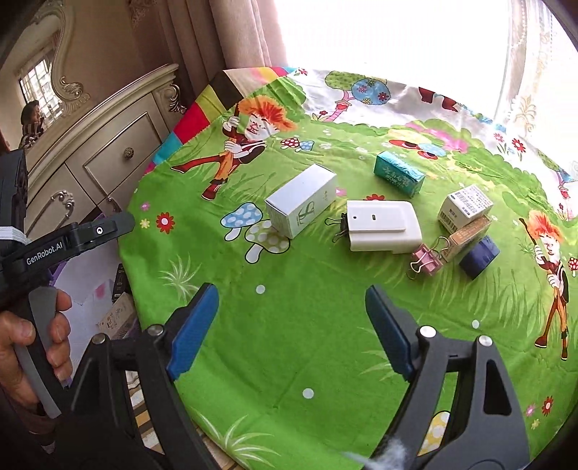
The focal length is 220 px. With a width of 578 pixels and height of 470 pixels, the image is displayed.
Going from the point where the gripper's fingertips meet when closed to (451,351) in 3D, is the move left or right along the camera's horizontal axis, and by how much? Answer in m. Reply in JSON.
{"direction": "right", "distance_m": 0.058}

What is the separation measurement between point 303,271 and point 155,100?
56.1cm

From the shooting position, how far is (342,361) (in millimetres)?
164

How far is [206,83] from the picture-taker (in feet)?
1.470

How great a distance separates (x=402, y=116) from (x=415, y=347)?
504mm

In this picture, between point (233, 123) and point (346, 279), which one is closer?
point (346, 279)

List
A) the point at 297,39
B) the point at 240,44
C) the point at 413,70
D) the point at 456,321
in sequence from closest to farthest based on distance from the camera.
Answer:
the point at 456,321, the point at 240,44, the point at 413,70, the point at 297,39

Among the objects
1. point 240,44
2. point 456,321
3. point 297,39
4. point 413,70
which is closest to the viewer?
point 456,321

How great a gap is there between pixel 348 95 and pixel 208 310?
21.66 inches

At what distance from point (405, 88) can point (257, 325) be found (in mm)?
565

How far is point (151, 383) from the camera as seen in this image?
0.044 m

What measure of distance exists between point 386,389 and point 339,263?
0.446 ft

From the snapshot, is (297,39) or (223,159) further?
(297,39)

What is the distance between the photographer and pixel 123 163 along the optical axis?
0.415 meters

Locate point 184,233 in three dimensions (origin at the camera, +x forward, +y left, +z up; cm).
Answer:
(27.6, 14.7, -1.1)

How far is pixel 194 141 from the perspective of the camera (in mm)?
370

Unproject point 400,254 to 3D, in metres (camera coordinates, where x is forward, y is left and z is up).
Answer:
(0.220, -0.117, -0.033)

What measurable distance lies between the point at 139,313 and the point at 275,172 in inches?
10.63

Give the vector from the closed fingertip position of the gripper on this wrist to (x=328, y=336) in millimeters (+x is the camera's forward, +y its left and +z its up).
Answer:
(51, -32, -64)

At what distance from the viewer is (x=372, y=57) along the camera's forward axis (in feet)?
1.374

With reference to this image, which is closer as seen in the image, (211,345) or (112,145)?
(211,345)

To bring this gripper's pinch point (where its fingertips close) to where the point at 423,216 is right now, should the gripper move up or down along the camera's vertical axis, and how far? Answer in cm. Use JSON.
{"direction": "up", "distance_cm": 4.7}

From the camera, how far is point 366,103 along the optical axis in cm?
45.4

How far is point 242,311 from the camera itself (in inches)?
8.07

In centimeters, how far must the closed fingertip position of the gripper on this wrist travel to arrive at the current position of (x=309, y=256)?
10.6

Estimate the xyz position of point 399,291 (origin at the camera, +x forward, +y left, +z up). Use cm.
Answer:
(19.6, -10.6, -6.6)

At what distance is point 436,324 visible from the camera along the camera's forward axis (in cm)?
16.6
